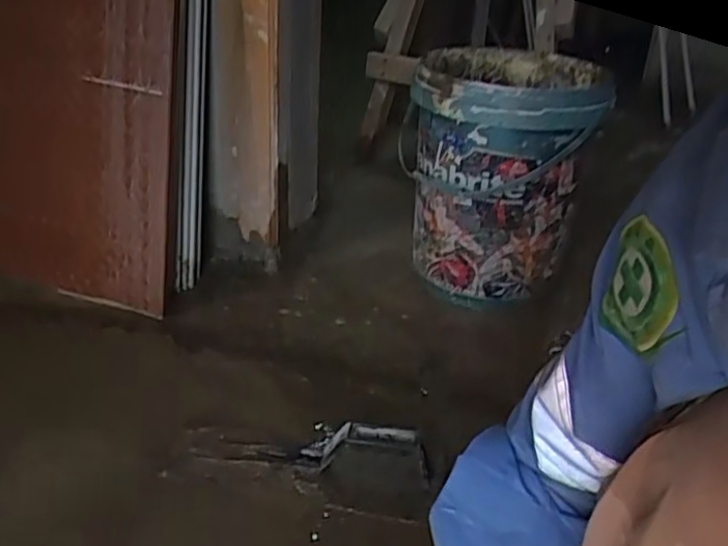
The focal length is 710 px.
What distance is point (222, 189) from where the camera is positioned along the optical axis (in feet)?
3.776

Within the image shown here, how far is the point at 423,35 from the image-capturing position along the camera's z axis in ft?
5.775

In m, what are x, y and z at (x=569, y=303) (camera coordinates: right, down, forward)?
(0.334, 0.050, 1.143)

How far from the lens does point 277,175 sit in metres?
1.139

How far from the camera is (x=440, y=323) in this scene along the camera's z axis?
1107 mm

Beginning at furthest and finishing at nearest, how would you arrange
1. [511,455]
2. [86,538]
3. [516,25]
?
[516,25] > [86,538] > [511,455]

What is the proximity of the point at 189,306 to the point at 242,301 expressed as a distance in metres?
0.082

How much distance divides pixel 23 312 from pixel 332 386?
468 millimetres

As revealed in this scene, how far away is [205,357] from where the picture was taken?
92.6cm

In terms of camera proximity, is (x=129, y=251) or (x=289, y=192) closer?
(x=129, y=251)

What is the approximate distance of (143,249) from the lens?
1.041 m

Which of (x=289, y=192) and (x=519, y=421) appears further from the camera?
(x=289, y=192)

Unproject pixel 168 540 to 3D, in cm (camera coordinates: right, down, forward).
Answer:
(-18.4, 25.1, 66.3)

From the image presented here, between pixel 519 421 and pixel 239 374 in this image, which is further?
pixel 239 374

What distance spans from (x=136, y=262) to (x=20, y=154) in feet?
0.866

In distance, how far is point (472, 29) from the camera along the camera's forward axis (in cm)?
236.5

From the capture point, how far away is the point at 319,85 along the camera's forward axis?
51.83 inches

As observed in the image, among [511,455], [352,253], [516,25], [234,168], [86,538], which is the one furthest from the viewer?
[516,25]

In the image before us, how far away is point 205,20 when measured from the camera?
3.478 ft

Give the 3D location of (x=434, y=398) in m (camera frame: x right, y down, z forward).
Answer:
(0.093, 0.166, 0.937)

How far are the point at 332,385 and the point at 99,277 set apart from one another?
0.422 m

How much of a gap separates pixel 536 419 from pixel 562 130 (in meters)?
0.657

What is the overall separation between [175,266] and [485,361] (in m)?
0.501
